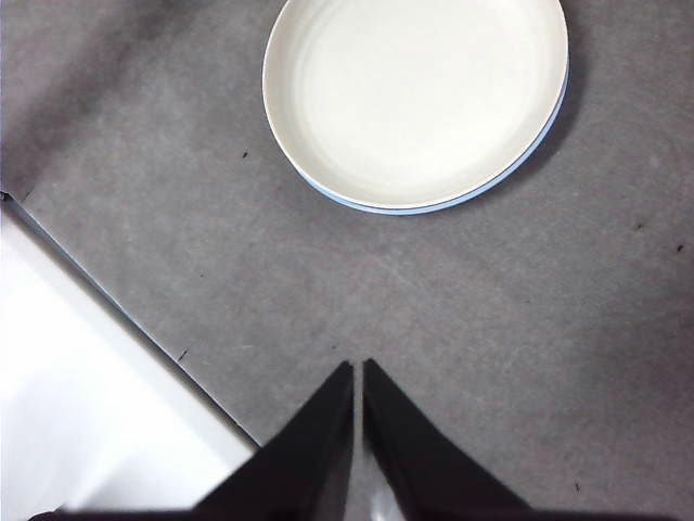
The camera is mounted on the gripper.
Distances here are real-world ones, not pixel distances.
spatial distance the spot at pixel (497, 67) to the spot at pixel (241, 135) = 198 mm
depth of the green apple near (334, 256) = no green apple in view
